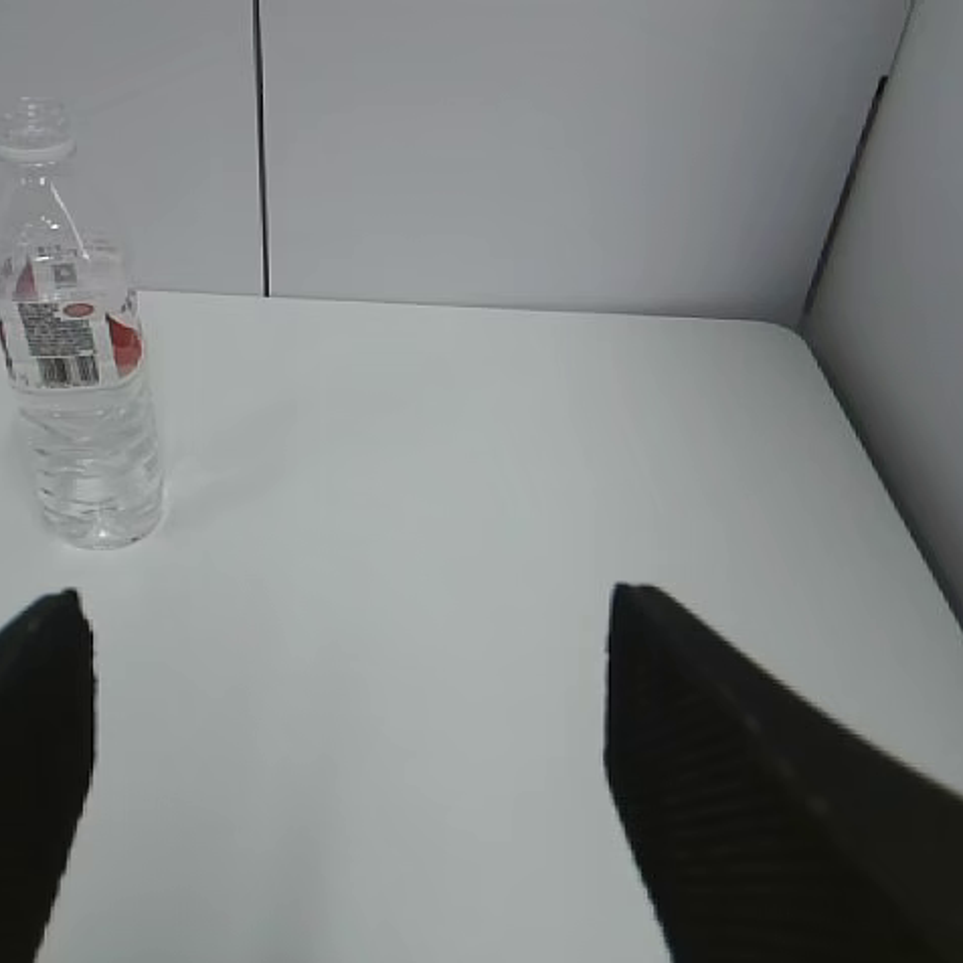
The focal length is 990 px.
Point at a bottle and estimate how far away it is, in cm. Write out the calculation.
Pixel: (61, 292)
Opposite edges: (1, 339), (135, 308)
Apparent size = sqrt((135 - 1)^2 + (339 - 308)^2) = 138 px
True size ≈ 6.1 cm
Depth = focal length * true size / apparent size = 990 * 6.1 / 138 = 43.8 cm
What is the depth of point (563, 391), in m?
0.65
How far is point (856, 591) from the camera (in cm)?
51.1
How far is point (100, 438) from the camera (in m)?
0.48
